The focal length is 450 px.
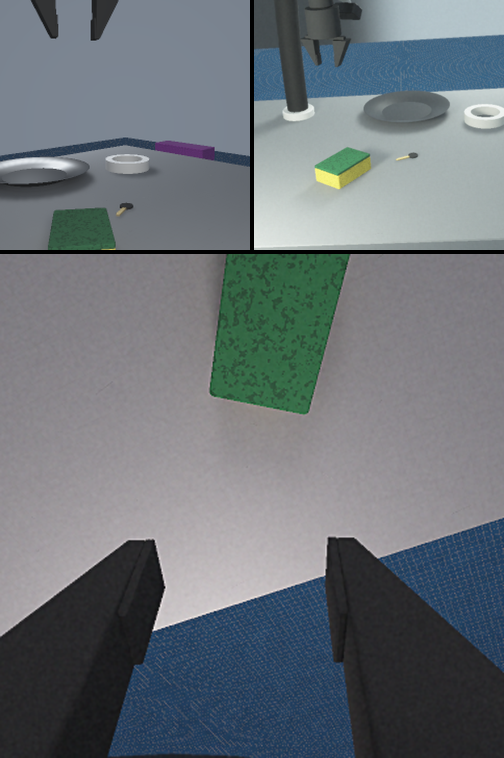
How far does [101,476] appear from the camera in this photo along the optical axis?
0.392 meters

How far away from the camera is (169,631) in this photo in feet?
5.796

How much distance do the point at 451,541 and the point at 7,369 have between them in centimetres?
141.0

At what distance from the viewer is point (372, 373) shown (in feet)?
1.076

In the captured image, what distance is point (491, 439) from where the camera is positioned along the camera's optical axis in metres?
0.352

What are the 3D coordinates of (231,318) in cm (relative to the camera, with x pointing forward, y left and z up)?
(27.7, 1.2, 11.5)

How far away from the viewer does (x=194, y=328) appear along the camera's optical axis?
1.044 ft

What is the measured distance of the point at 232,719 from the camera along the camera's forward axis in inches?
82.67

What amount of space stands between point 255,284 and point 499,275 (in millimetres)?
164

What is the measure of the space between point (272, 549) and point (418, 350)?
0.215 metres

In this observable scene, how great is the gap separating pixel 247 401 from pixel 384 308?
0.375 feet

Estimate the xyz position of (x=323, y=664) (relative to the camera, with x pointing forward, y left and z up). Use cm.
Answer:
(184.3, -29.7, -65.5)

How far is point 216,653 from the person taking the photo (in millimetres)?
1832

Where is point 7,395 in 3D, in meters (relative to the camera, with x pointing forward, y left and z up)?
(0.355, 0.186, 0.085)

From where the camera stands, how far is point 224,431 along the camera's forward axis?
362 mm

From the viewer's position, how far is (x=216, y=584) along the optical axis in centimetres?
45.8
